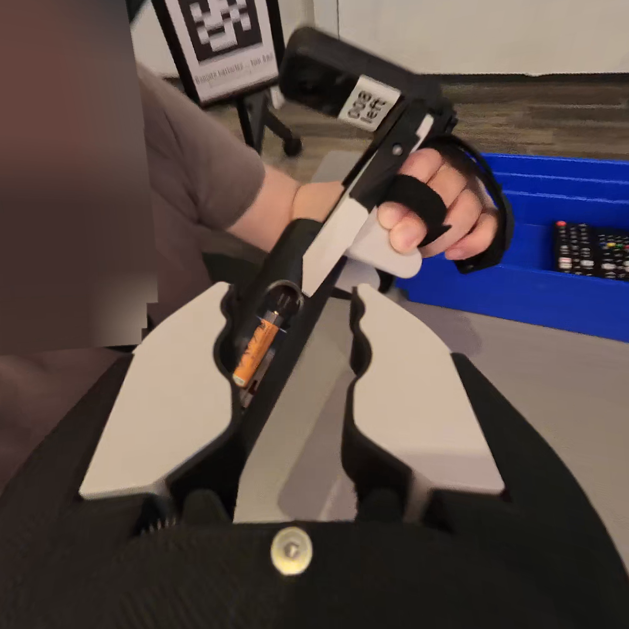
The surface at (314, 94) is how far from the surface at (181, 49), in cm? 69.0 cm
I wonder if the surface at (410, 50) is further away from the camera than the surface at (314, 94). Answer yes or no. Yes
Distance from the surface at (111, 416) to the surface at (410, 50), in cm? 302.9 cm
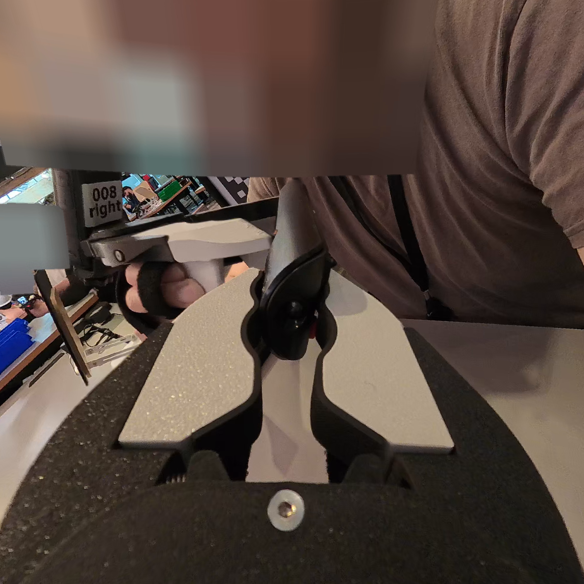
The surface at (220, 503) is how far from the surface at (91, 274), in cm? 24.0 cm
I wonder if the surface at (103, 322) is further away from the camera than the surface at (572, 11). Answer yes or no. Yes
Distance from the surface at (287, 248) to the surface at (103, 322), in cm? 175.9 cm
